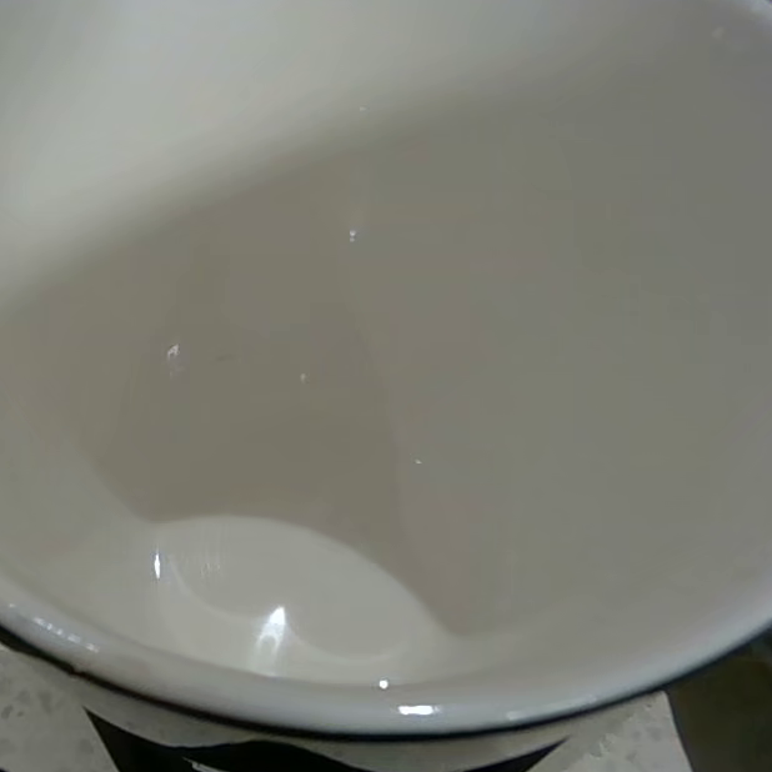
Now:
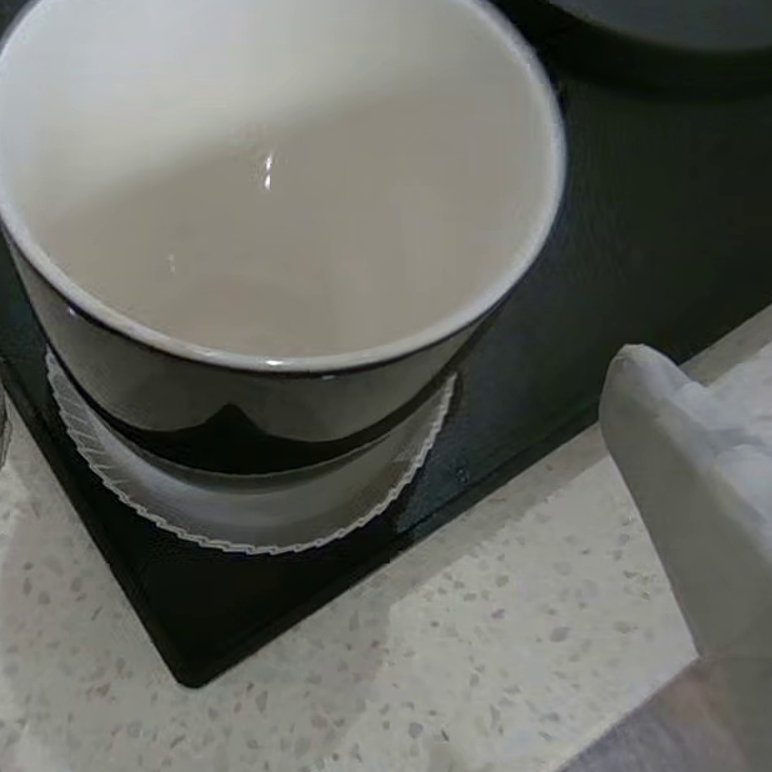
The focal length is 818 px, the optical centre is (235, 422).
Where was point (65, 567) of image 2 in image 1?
out of view
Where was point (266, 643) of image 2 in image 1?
out of view
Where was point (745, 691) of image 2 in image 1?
on the gripper
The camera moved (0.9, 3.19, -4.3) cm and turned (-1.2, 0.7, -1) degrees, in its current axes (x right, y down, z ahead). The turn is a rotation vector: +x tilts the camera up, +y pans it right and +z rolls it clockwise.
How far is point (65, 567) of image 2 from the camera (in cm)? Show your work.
Same point in image 1: out of view, so can't triangulate
Depth ≈ 20.8 cm
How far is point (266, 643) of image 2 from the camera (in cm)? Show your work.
Same point in image 1: out of view, so can't triangulate
Depth ≈ 19.4 cm
